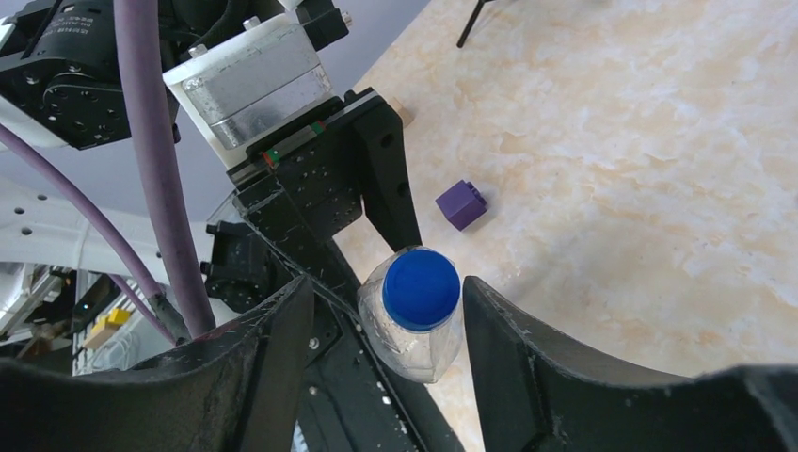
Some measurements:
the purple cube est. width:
5 cm
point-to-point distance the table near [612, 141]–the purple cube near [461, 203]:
16 cm
